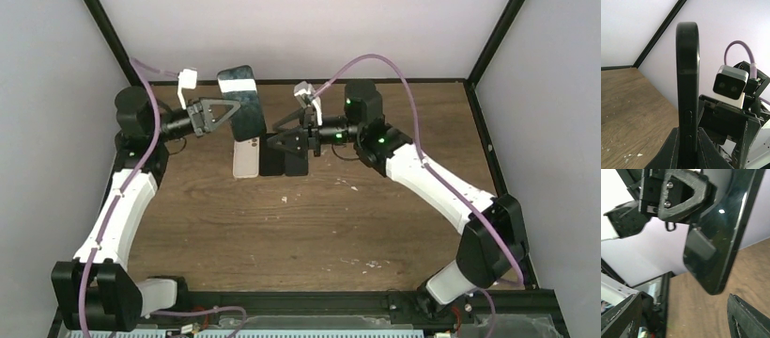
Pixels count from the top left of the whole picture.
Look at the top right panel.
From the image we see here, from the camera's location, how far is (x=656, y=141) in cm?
57.2

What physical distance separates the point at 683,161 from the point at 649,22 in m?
0.793

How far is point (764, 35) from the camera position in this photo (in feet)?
2.302

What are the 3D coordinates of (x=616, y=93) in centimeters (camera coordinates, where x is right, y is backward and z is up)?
(-31.2, -62.1, -4.1)

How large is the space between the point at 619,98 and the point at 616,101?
25mm

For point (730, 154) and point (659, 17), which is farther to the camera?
point (730, 154)

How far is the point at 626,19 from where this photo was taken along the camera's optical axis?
0.608 metres

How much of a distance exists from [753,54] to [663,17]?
55.0 cm

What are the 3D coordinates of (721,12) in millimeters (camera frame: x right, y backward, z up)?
(198, -752, 392)

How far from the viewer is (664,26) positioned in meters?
0.848

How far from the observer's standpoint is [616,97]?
59.9cm

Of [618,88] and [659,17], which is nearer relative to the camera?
[618,88]

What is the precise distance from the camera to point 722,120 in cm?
22.2

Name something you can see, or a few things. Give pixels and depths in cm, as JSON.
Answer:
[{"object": "phone", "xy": [687, 88], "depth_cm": 5.9}]

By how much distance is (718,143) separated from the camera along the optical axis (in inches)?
9.17

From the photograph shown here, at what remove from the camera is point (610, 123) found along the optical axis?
0.492 m

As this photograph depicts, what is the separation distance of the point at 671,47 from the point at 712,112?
0.721 m

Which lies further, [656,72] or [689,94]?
[656,72]
